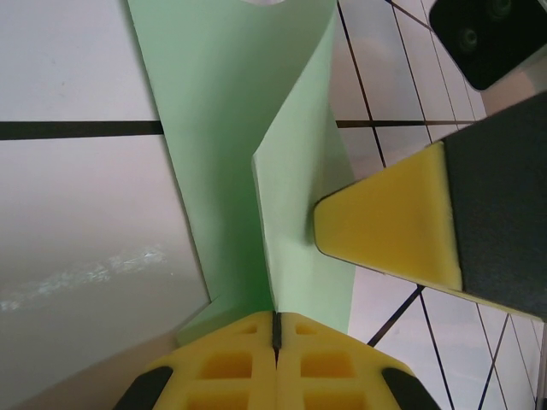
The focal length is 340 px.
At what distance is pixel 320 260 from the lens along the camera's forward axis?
117 mm

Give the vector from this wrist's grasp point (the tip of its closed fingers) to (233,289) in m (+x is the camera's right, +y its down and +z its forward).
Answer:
(-0.013, -0.010, 0.006)

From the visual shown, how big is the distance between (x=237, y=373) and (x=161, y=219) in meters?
0.042

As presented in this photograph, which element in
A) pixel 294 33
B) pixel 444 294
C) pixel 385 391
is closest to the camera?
pixel 385 391

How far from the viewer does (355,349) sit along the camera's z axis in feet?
0.231

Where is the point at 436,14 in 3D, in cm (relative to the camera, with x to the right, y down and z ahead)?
(6.6, -7.7, 13.4)

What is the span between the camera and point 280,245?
96mm

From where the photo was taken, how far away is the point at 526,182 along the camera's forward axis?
0.074 m

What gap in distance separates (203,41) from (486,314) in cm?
30.4

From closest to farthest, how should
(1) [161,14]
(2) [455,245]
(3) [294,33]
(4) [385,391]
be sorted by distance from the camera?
(4) [385,391], (2) [455,245], (1) [161,14], (3) [294,33]

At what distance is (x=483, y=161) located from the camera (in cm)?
7.7

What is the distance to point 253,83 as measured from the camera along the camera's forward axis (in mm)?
124

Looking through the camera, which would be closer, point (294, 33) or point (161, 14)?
point (161, 14)

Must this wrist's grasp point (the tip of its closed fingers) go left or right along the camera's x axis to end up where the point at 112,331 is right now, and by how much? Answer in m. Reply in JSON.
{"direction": "left", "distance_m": 0.037}

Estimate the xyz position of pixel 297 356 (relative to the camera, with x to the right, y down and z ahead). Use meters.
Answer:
(0.005, 0.031, 0.069)

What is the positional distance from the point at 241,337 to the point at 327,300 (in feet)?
0.178

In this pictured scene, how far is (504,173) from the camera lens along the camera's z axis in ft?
0.247

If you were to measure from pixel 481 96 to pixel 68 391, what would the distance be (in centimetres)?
58.6

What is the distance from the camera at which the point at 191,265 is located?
92 millimetres

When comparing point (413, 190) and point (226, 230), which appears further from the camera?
point (226, 230)

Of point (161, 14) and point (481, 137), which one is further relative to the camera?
point (161, 14)

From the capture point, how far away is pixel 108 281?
3.00 inches

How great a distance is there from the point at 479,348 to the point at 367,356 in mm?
242

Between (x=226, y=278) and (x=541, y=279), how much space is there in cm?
7.6

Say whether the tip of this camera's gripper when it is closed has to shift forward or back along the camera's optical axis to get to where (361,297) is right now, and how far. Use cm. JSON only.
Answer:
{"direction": "forward", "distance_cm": 5.7}

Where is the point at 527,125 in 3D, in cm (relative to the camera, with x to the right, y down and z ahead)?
(5.8, -1.8, 7.6)

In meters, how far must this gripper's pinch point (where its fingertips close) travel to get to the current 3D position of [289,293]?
0.011
